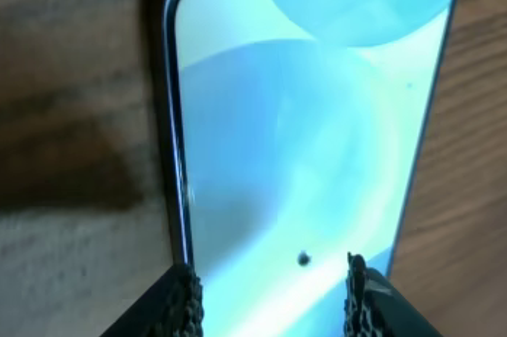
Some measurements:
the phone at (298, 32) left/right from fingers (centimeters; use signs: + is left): -0.5
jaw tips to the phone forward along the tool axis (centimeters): 2.2
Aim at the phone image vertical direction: up
